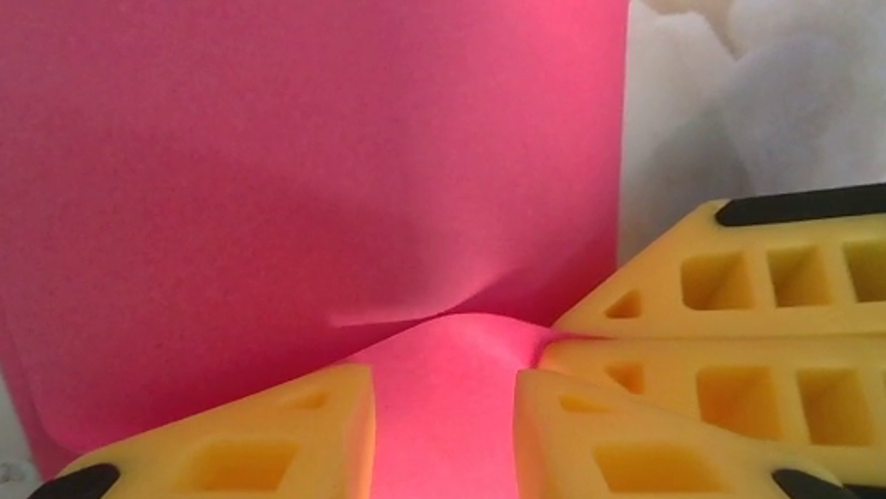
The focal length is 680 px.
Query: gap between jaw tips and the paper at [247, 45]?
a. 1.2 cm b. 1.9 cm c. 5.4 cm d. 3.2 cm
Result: c
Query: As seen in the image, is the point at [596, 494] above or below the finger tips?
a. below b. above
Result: a
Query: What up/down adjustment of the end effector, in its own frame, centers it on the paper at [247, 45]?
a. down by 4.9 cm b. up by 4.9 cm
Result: b
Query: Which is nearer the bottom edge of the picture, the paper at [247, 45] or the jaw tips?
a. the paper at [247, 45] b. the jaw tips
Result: b
